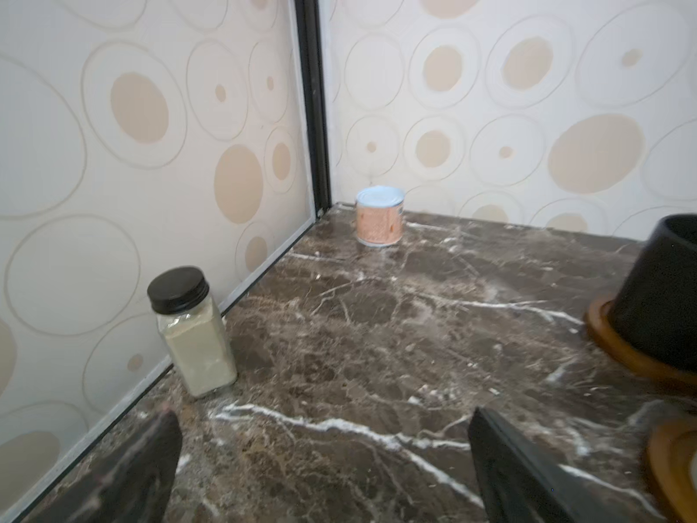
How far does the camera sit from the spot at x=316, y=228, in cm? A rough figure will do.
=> 51 cm
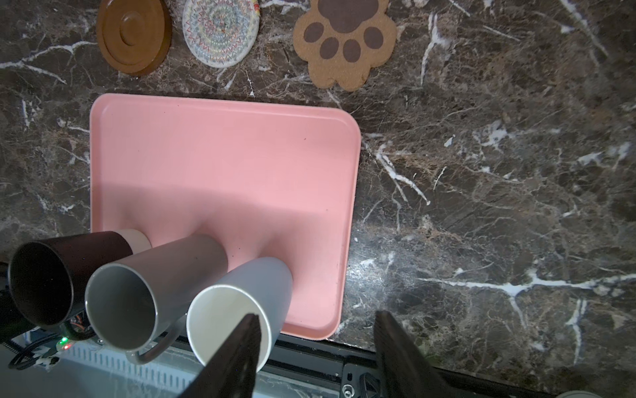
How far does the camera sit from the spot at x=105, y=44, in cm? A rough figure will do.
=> 31 cm
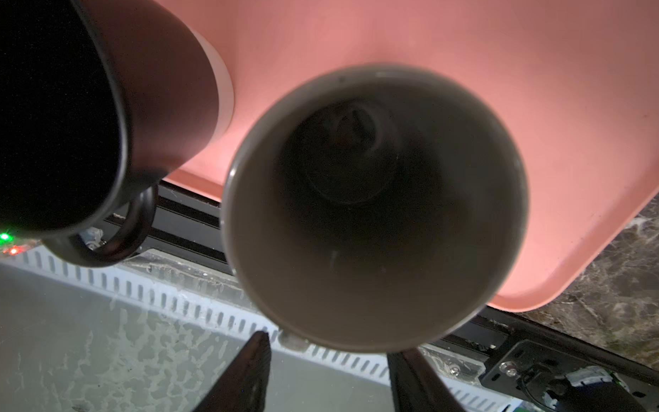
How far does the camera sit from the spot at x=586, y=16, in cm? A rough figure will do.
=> 14 cm
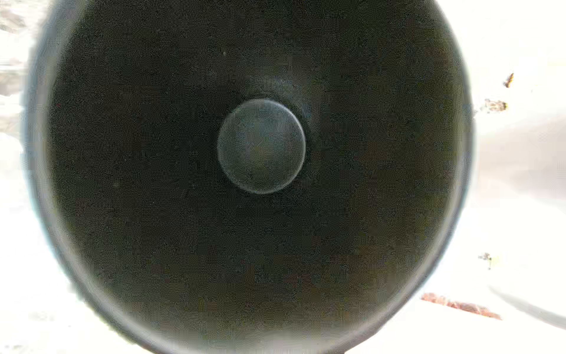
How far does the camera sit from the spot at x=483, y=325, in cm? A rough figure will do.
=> 20 cm
